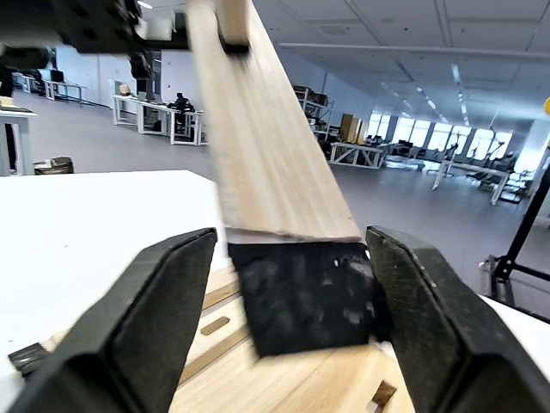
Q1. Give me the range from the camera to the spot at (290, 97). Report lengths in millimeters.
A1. 144

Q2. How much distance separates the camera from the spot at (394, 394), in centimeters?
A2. 21.8

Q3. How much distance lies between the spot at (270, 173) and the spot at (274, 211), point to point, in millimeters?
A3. 20

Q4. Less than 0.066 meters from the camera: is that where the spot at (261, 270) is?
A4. no

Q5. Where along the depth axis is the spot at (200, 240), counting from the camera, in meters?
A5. 0.088

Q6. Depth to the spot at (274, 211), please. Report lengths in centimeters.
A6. 11.1

